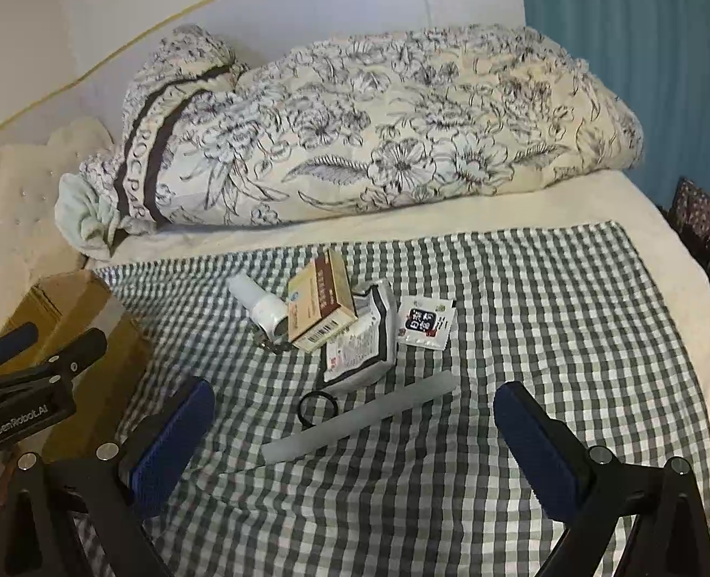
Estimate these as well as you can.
Point (151, 263) sits 56.7 centimeters from the camera.
Of the two, point (513, 350) and point (269, 230), the farther is point (269, 230).
The distance from the camera to point (398, 355) exceeds that to point (331, 511) by 10.6 centimeters.
Measured in 3D, the distance from point (269, 230) to point (151, 263) is 24.7 centimeters.
